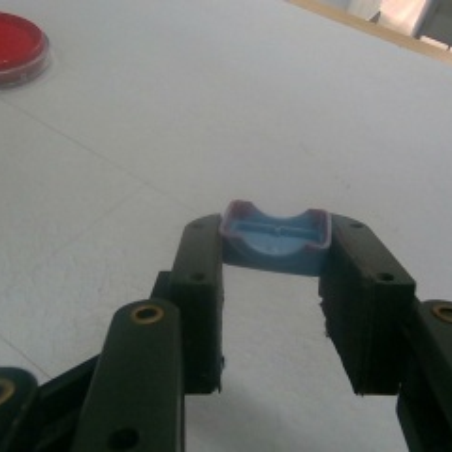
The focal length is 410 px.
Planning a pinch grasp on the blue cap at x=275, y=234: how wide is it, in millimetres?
11mm
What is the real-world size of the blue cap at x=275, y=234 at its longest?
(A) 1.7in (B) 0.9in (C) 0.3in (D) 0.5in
B
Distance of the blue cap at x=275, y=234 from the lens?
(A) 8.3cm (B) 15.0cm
A
